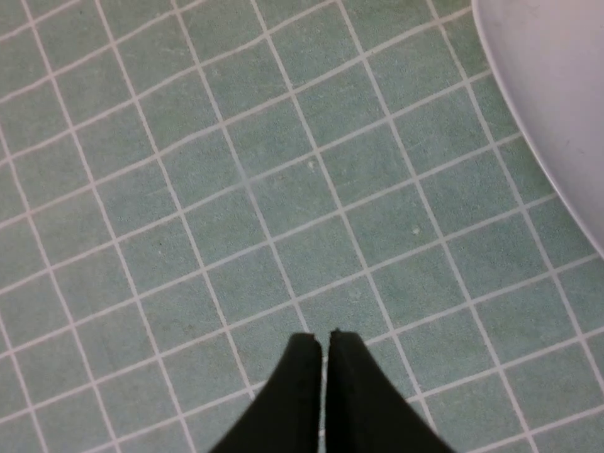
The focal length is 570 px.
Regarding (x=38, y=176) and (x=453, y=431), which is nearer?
(x=453, y=431)

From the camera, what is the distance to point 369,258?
338 mm

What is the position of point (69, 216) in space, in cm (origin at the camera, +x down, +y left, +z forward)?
(-0.7, 15.1, 37.4)

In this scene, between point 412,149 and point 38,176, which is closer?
point 412,149

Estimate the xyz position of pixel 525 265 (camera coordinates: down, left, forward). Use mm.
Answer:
(22, -127, 322)

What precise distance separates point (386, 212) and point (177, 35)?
174 millimetres

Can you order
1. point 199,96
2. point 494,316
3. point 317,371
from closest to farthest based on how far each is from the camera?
point 317,371
point 494,316
point 199,96

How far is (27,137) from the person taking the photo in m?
0.38

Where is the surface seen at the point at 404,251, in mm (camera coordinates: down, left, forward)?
(15, -61, 335)

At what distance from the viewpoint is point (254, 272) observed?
0.35 metres

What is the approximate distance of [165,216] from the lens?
363 mm

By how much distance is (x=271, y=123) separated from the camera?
35.3 cm

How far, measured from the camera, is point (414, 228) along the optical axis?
0.33m

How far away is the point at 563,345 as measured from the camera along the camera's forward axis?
317mm

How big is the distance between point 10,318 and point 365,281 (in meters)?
0.23

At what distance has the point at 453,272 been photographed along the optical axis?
329 millimetres

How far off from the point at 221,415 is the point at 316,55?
228 mm

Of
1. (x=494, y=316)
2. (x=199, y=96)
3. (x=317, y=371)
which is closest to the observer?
(x=317, y=371)

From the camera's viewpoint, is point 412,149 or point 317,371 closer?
point 317,371

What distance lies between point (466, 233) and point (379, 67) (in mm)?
112

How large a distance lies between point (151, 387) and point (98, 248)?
0.312 feet

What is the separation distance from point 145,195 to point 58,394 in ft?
0.46

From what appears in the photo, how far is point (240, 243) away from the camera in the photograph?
35.2 cm
